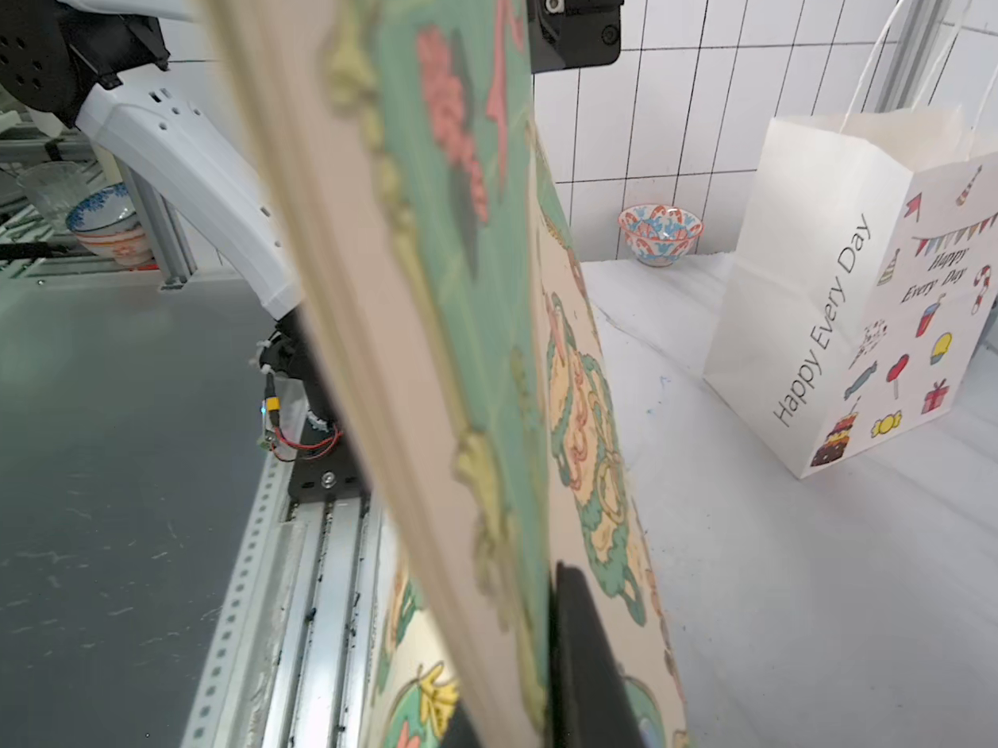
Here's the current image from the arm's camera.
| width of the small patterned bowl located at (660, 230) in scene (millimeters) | 114 |
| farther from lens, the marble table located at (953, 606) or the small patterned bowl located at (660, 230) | small patterned bowl |
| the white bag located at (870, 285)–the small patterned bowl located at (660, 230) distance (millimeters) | 396 |
